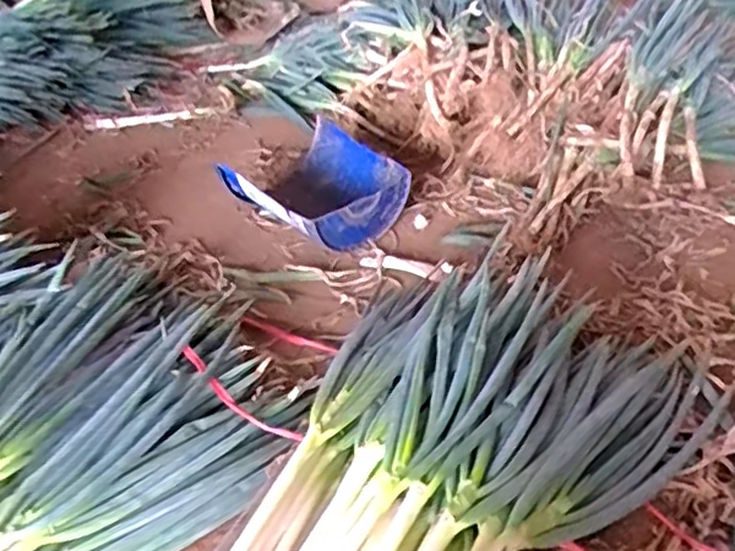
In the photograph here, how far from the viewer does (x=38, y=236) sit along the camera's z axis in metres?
1.503

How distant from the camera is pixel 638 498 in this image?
956mm

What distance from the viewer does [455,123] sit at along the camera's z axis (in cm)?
187.9

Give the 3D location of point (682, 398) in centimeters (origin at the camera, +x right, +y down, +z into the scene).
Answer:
(50.1, 19.5, 110.8)

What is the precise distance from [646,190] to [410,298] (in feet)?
2.394

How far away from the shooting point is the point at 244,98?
242.1 centimetres

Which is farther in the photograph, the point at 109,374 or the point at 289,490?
the point at 109,374

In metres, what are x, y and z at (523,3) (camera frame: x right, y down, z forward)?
(0.521, -0.911, 2.324)

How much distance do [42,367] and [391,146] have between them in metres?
1.255

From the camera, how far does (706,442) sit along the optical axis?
1.035m

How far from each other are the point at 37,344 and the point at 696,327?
1158 millimetres

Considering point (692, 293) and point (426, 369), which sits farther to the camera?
point (692, 293)

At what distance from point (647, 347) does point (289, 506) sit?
686 mm

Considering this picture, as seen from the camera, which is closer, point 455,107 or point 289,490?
point 289,490

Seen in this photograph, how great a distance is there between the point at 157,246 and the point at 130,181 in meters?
0.460

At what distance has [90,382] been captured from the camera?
1149 millimetres

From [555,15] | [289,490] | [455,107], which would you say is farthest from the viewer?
[555,15]

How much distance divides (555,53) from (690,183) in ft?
1.904

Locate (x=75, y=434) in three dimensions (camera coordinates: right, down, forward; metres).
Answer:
(-0.447, 0.243, 1.052)

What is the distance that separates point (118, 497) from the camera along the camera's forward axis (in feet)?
3.275

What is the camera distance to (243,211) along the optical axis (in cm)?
173.7

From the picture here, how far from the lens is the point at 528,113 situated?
194.1 centimetres

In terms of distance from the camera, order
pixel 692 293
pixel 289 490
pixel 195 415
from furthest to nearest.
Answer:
1. pixel 692 293
2. pixel 195 415
3. pixel 289 490
